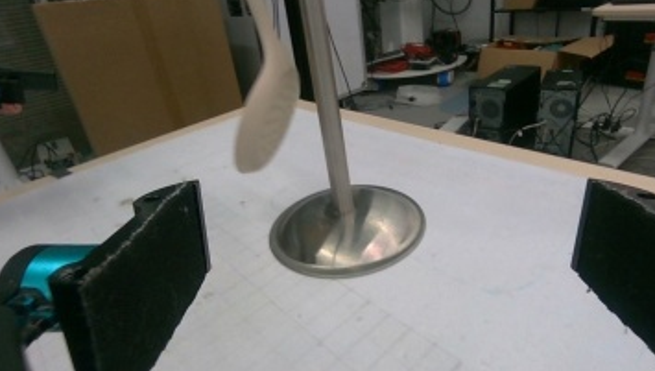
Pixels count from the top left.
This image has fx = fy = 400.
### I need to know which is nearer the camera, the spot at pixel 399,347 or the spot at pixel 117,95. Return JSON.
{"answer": "spot at pixel 399,347"}

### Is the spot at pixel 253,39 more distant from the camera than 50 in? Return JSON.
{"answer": true}

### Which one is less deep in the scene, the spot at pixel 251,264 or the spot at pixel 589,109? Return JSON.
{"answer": "spot at pixel 251,264"}

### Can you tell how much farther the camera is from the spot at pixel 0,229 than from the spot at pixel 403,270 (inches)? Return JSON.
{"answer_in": 6.8}

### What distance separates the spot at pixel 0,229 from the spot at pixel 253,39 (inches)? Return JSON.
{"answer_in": 88.6}

